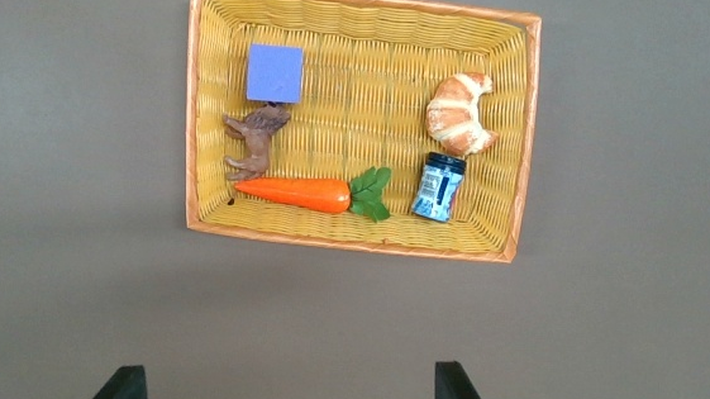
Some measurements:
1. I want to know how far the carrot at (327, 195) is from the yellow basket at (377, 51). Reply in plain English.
18.7 centimeters
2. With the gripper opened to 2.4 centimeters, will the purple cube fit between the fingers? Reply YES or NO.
NO.
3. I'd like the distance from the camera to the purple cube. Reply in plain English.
Roughly 54.3 centimeters from the viewpoint.
